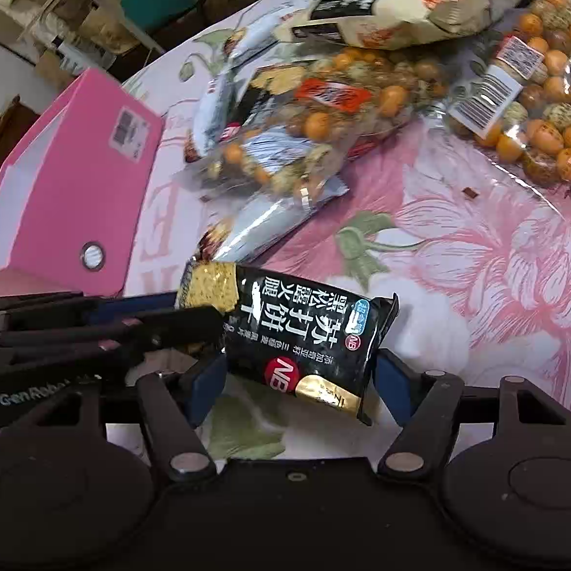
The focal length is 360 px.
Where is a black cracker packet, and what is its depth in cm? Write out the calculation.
Pixel: (301, 333)
Opposite edges: (267, 385), (294, 277)
Span in the image = sqrt((294 - 267)^2 + (385 - 277)^2) = 111 px
True span ≈ 5.1 cm
Distance from the camera = focal length * true span / span in the image = 360 * 5.1 / 111 = 16.5 cm
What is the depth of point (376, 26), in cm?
16.3
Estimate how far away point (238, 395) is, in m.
0.198
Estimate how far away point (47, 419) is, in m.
0.063
